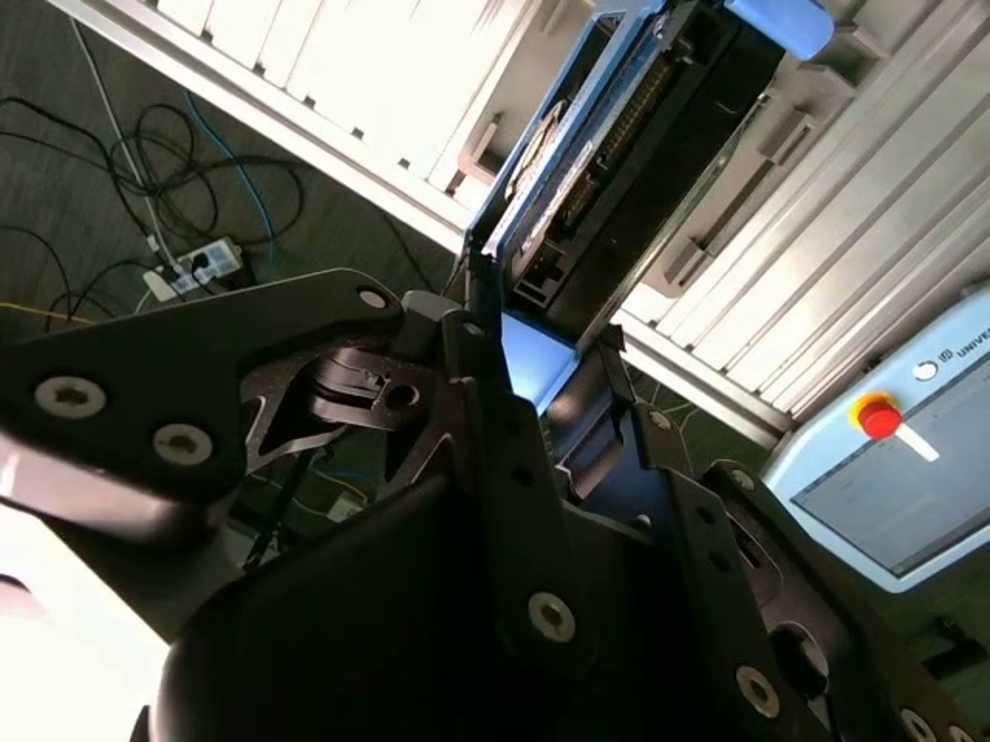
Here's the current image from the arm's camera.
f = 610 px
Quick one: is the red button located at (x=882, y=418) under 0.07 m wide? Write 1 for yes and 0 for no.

1

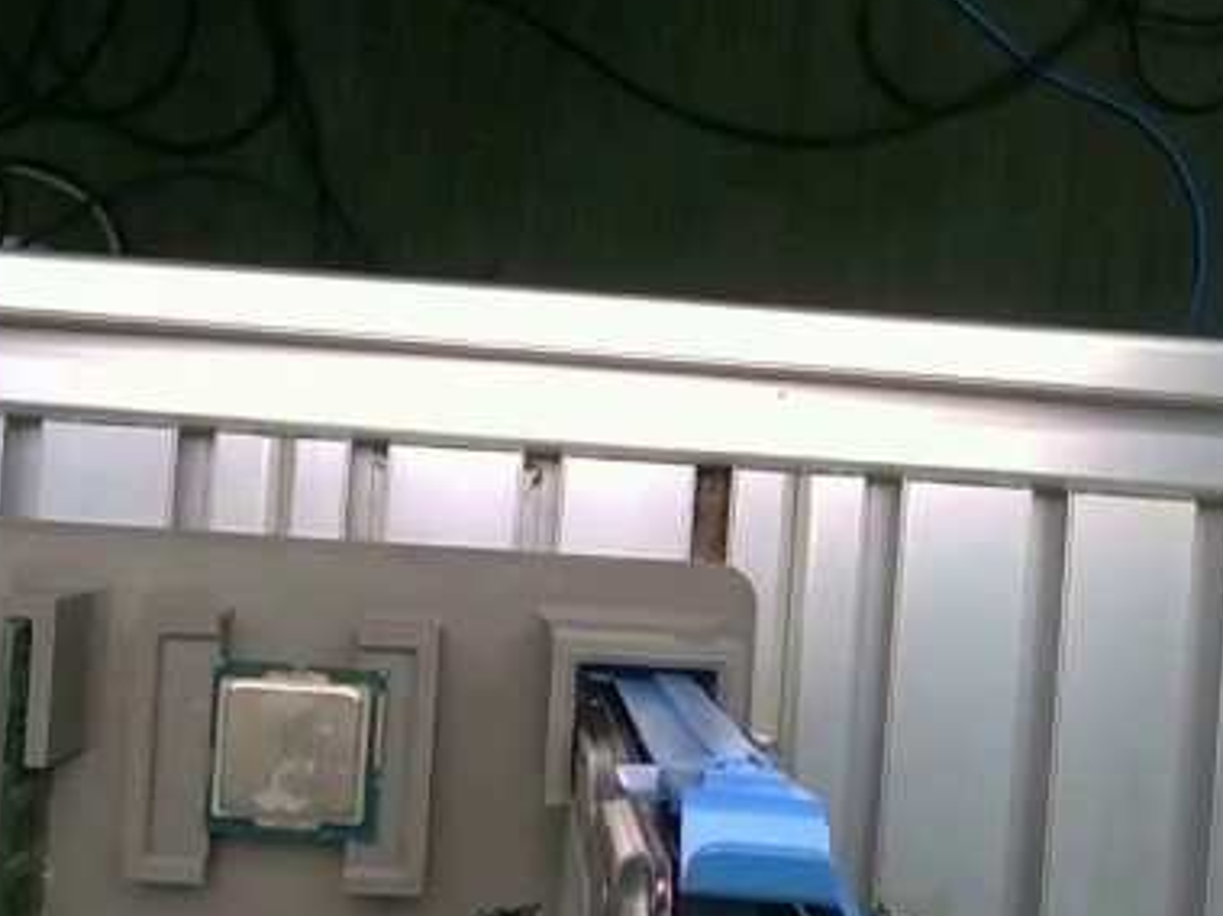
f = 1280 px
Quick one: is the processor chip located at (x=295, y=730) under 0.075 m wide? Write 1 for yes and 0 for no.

1

